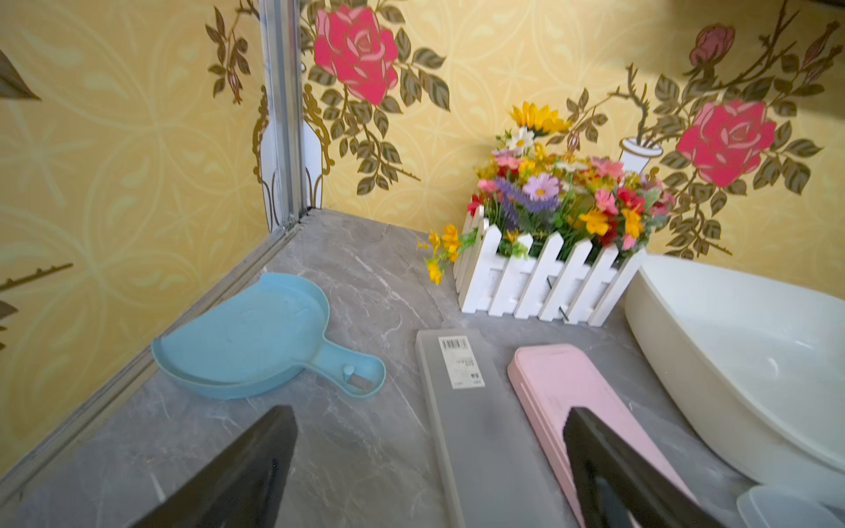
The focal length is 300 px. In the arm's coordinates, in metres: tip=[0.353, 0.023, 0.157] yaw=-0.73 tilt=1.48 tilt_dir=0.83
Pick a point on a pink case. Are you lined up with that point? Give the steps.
Pink case: pixel (548, 383)
Spot straight below the gripper: below the picture
Offset right in the picture ≈ 0.142 m
Offset up in the picture ≈ 0.125 m
Picture right, in the arm's axes = (cos(yaw), sin(yaw)) = (cos(-0.73), sin(-0.73)) = (0.745, -0.667)
Picture up, in the arm's axes = (-sin(yaw), cos(yaw)) = (0.667, 0.745)
Move = offset right * picture right + offset up * picture up = 0.142 * (0.745, -0.667) + 0.125 * (0.667, 0.745) = (0.189, -0.002) m
Target = tip + move = (0.353, 0.023) + (0.189, -0.002) = (0.542, 0.021) m
Length of the move = sqrt(0.189^2 + (-0.002)^2) = 0.189 m
Lined up (within 0.02 m)? 0.189 >= 0.02, so no
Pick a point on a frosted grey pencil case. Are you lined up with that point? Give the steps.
Frosted grey pencil case: pixel (479, 434)
Spot straight below the gripper: below the picture
Offset right in the picture ≈ 0.069 m
Offset up in the picture ≈ 0.077 m
Picture right, in the arm's axes = (cos(yaw), sin(yaw)) = (cos(-0.73), sin(-0.73)) = (0.745, -0.667)
Picture up, in the arm's axes = (-sin(yaw), cos(yaw)) = (0.667, 0.745)
Move = offset right * picture right + offset up * picture up = 0.069 * (0.745, -0.667) + 0.077 * (0.667, 0.745) = (0.103, 0.011) m
Target = tip + move = (0.353, 0.023) + (0.103, 0.011) = (0.456, 0.034) m
Length of the move = sqrt(0.103^2 + 0.011^2) = 0.104 m
Lined up (within 0.02 m)? 0.104 >= 0.02, so no
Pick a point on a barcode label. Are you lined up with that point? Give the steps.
Barcode label: pixel (461, 361)
Spot straight below the gripper: below the picture
Offset right in the picture ≈ 0.060 m
Offset up in the picture ≈ 0.140 m
Picture right, in the arm's axes = (cos(yaw), sin(yaw)) = (cos(-0.73), sin(-0.73)) = (0.745, -0.667)
Picture up, in the arm's axes = (-sin(yaw), cos(yaw)) = (0.667, 0.745)
Move = offset right * picture right + offset up * picture up = 0.060 * (0.745, -0.667) + 0.140 * (0.667, 0.745) = (0.138, 0.064) m
Target = tip + move = (0.353, 0.023) + (0.138, 0.064) = (0.491, 0.087) m
Length of the move = sqrt(0.138^2 + 0.064^2) = 0.152 m
Lined up (within 0.02 m)? 0.152 >= 0.02, so no
